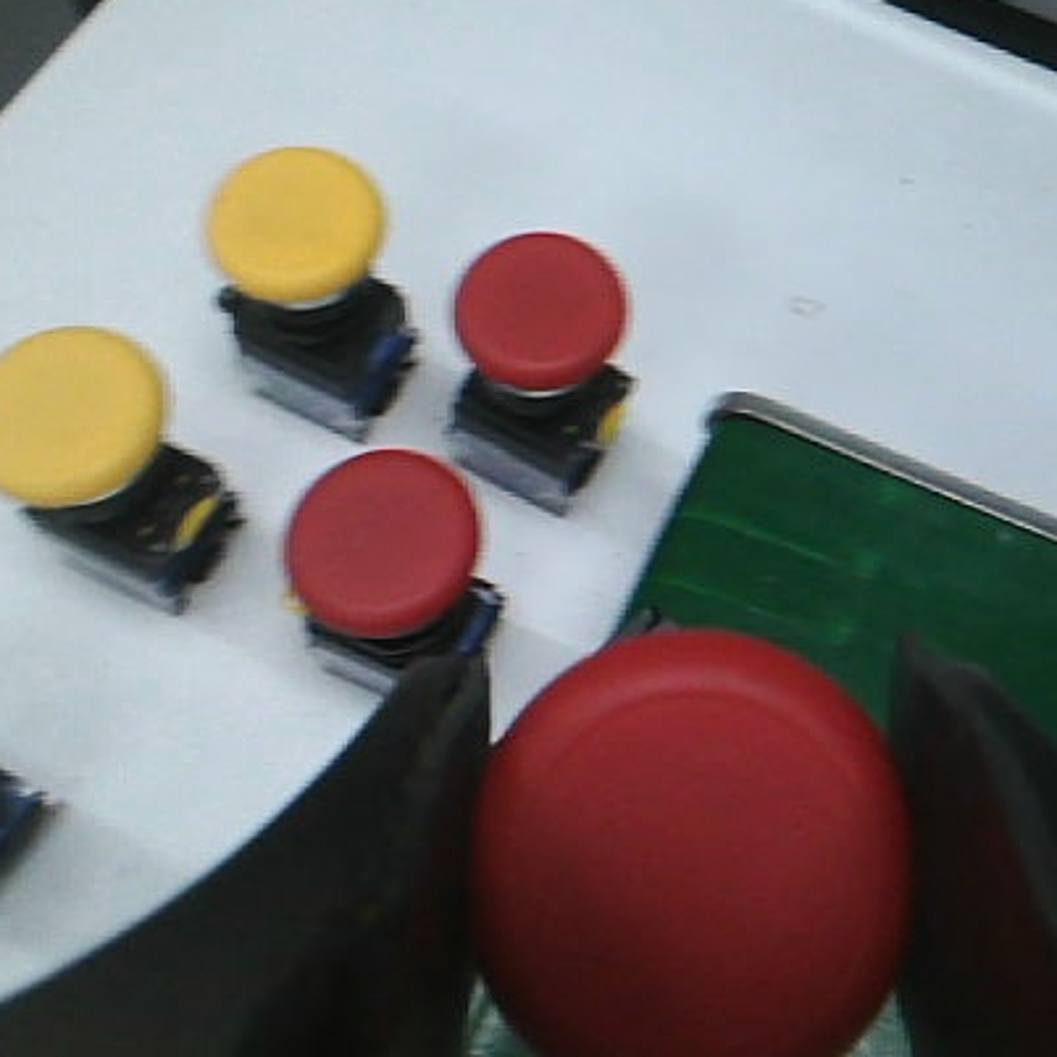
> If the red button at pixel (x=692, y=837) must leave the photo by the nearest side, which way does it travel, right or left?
right
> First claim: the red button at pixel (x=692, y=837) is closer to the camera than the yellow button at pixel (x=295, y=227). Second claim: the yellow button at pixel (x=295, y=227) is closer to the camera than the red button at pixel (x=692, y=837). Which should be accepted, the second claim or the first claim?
the first claim
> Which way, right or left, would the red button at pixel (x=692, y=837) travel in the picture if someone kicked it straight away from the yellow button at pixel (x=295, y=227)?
right
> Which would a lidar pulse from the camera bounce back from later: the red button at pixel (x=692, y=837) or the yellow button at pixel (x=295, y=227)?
the yellow button
